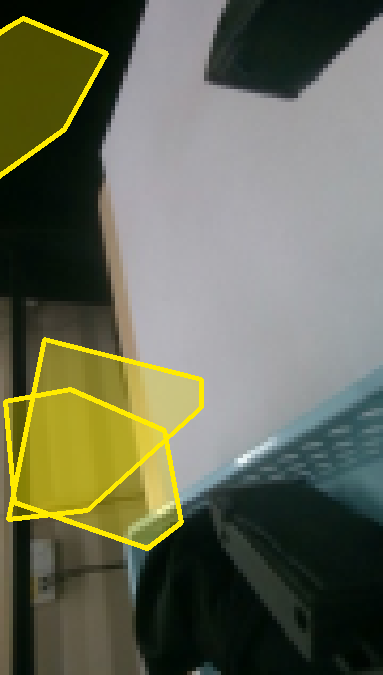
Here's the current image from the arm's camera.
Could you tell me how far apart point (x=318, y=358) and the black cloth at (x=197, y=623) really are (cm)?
15.5 centimetres
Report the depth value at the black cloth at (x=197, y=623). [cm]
20.3 centimetres
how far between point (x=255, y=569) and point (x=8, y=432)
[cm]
154.6 centimetres
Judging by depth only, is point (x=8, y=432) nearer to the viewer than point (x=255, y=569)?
no
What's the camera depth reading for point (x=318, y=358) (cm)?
24.5 centimetres
